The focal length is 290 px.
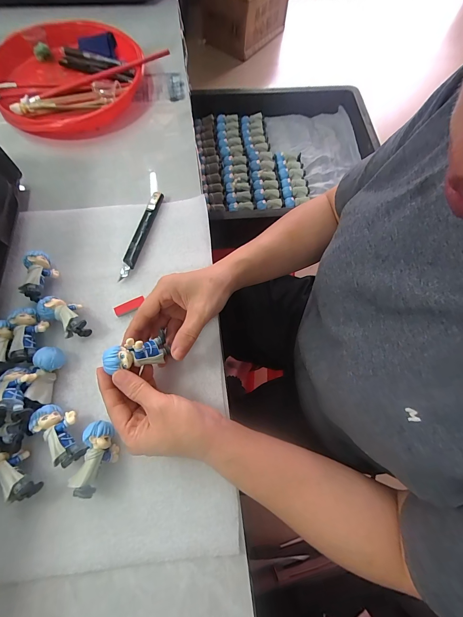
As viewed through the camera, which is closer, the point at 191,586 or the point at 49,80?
the point at 191,586

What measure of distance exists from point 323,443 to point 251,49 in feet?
7.832

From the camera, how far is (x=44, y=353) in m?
0.300

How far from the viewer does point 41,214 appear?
0.390 m

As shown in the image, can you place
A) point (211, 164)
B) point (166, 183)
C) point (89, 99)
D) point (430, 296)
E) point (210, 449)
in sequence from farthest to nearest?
1. point (211, 164)
2. point (89, 99)
3. point (166, 183)
4. point (210, 449)
5. point (430, 296)

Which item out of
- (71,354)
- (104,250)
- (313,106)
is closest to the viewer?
(71,354)

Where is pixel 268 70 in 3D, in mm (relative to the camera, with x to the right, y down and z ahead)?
(285, -1815, 2177)

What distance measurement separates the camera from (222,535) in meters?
0.262

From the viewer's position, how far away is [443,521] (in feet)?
0.635

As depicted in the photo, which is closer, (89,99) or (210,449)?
(210,449)

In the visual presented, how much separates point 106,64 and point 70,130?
167 millimetres

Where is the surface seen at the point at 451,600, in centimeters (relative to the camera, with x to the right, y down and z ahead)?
(14.8, 19.6, 19.2)

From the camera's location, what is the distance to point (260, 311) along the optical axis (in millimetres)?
540

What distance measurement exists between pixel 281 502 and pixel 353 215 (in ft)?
0.899

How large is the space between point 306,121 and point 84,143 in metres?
0.628

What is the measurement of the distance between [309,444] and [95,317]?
1.137ft

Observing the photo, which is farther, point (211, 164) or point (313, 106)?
point (313, 106)

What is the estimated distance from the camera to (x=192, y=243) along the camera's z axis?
1.248 feet

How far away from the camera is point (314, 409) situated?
16.21 inches

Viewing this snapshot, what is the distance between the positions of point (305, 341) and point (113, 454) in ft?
0.852

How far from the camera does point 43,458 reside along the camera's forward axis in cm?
28.4

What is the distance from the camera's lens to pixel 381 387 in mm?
216

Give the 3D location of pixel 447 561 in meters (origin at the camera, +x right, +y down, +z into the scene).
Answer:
(0.144, 0.169, 0.191)
